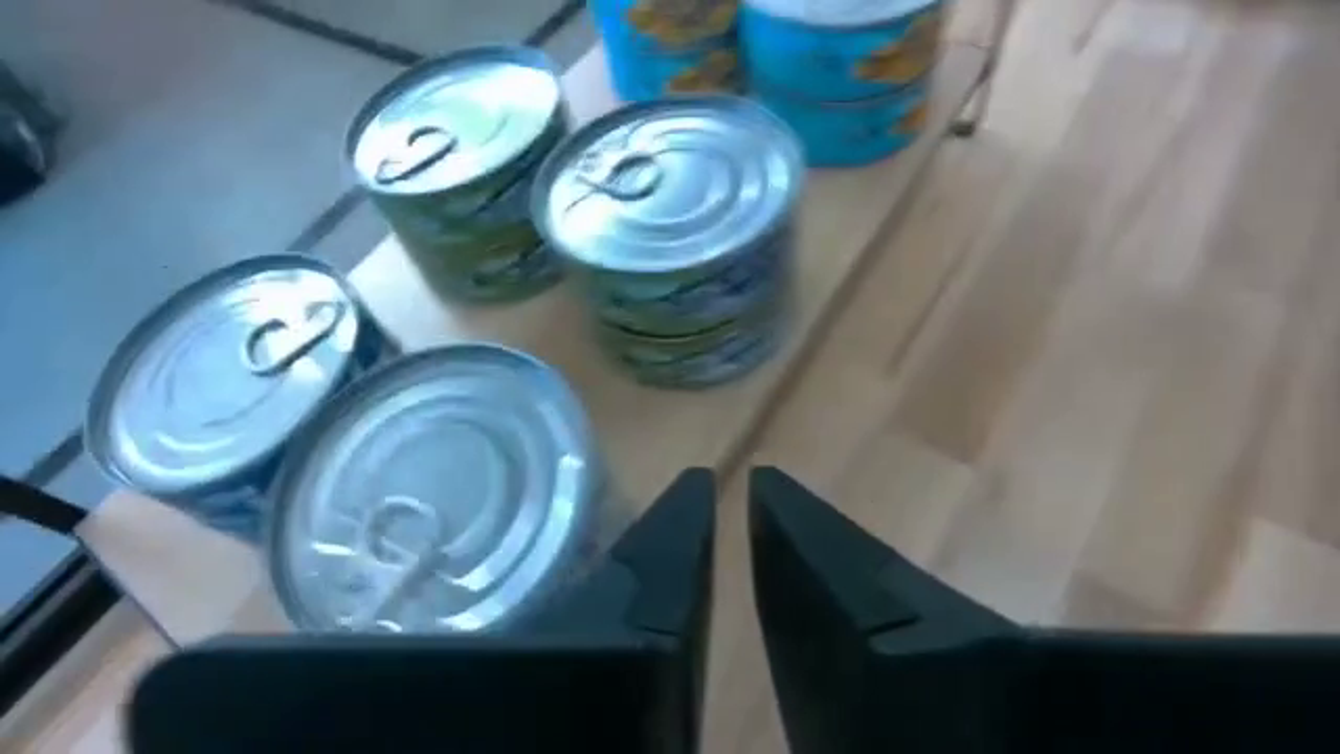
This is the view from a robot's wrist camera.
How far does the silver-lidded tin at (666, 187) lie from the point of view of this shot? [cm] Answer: The camera is 21.3 cm from the silver-lidded tin at (666, 187).
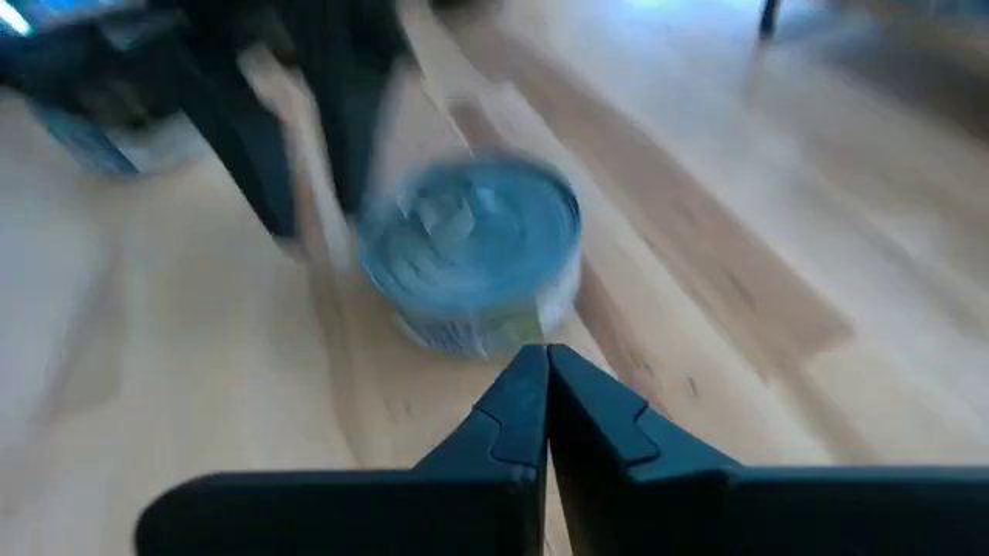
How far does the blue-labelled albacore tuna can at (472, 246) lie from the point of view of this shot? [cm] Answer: The camera is 18.1 cm from the blue-labelled albacore tuna can at (472, 246).
